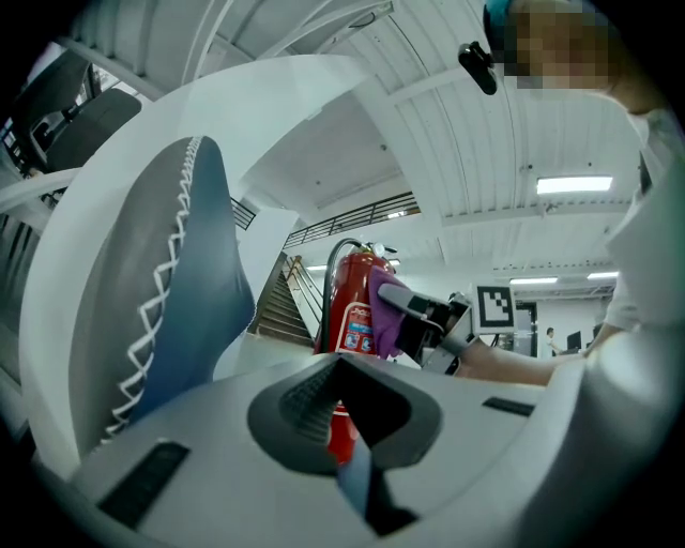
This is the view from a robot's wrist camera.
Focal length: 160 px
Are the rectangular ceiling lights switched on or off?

The rectangular ceiling lights are switched on.

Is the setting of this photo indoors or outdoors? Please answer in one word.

Indoors

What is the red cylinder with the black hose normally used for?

It is normally used for putting out fires.

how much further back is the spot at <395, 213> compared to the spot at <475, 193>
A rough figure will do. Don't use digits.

one hundred forty-eight centimetres

